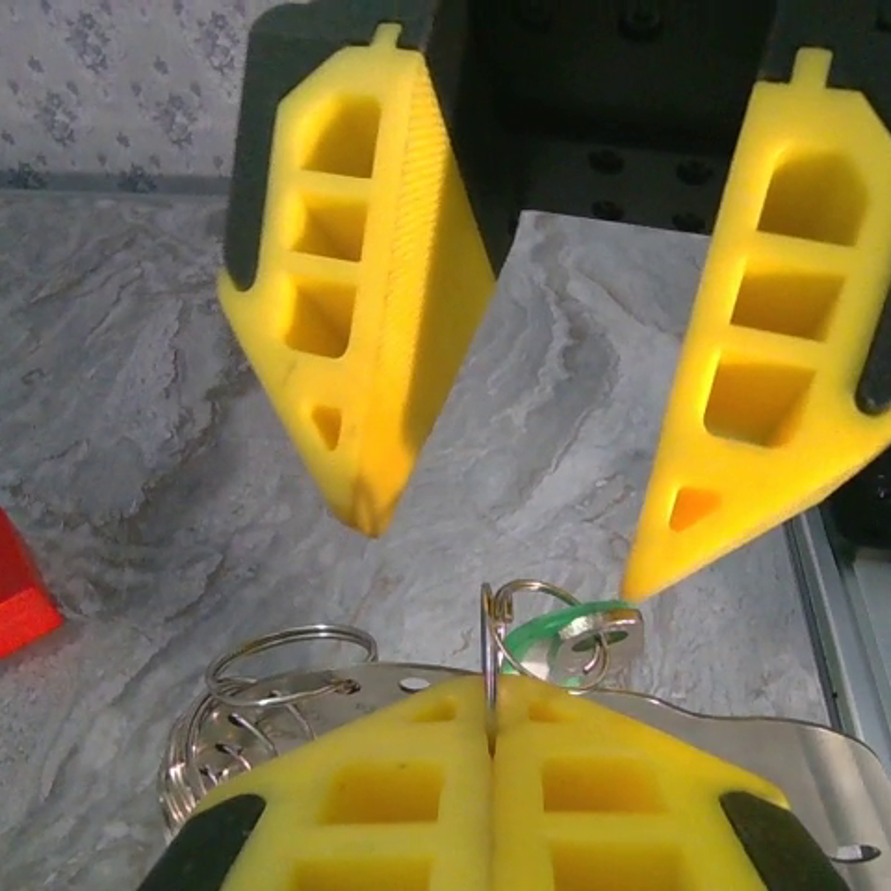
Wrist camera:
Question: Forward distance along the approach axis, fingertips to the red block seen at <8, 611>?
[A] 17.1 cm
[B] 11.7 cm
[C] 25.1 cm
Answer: [A]

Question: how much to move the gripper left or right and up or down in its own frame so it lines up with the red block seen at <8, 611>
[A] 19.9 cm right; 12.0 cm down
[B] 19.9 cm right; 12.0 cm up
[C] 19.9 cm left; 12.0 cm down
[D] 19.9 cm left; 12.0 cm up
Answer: [C]

